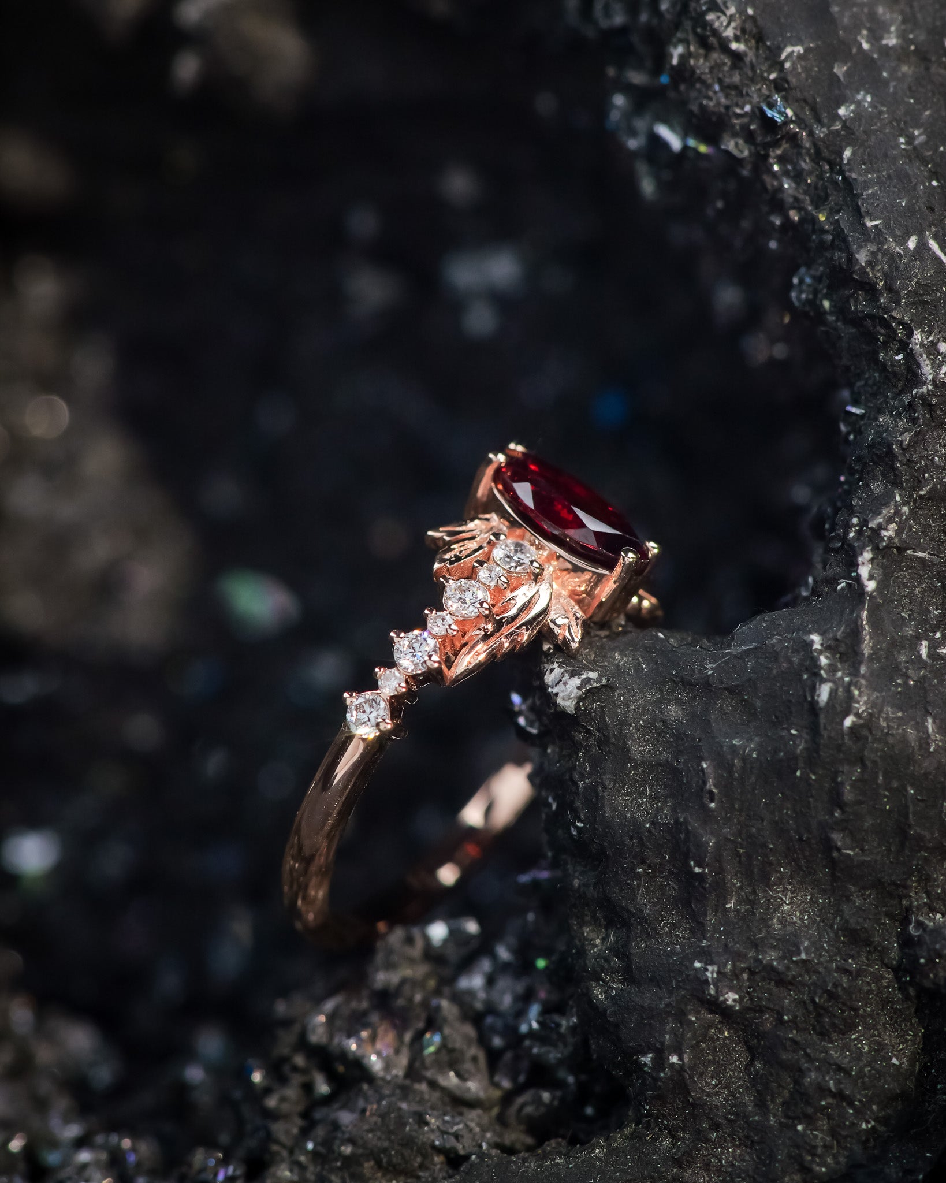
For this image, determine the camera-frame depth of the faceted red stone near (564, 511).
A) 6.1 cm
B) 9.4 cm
A
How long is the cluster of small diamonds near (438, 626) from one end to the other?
1.1 cm
